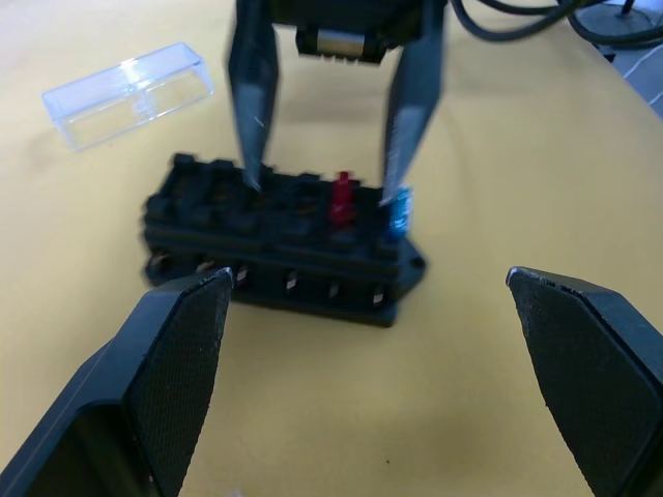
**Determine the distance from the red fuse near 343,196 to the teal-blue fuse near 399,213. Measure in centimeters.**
2.0cm

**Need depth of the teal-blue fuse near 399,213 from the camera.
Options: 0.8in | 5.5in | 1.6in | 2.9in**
5.5in

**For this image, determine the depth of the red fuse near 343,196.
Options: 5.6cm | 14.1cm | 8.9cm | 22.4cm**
14.1cm

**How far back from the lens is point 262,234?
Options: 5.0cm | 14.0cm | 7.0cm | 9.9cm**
14.0cm

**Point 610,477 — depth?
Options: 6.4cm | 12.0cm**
6.4cm

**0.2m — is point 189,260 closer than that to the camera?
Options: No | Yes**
Yes

